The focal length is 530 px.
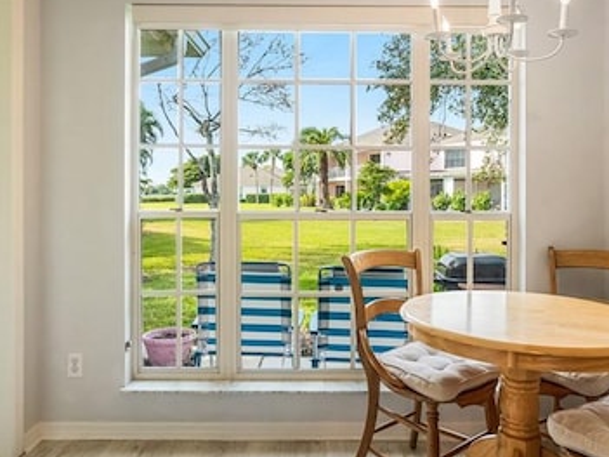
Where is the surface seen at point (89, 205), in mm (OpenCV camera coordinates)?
(-1032, -116, 2566)

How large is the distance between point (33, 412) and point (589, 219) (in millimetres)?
2800

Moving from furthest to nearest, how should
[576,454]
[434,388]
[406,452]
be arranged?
[406,452] > [434,388] > [576,454]

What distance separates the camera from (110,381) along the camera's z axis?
8.65 feet

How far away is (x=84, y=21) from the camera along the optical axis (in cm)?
250

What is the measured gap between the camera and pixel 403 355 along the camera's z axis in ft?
7.13

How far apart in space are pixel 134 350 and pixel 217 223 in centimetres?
76

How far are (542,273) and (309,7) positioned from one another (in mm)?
1702

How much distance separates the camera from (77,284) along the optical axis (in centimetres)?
260

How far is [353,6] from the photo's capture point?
2.47m

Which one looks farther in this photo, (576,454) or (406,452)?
(406,452)

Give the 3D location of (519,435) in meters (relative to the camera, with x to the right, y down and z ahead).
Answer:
(0.68, 0.65, 1.71)

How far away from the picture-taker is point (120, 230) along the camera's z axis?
2.58m

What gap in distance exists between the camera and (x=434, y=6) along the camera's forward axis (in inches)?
62.7

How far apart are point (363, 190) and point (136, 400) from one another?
1510 millimetres

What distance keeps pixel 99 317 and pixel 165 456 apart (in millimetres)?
711

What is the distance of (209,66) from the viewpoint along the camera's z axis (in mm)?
2640

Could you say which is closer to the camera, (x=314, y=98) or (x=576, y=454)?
(x=576, y=454)

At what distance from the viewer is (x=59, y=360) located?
8.62 feet

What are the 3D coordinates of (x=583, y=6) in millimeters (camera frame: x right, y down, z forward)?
(1342, -1070, 2430)

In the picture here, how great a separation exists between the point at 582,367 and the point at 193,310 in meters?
1.85

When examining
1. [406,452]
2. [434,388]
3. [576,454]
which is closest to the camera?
[576,454]
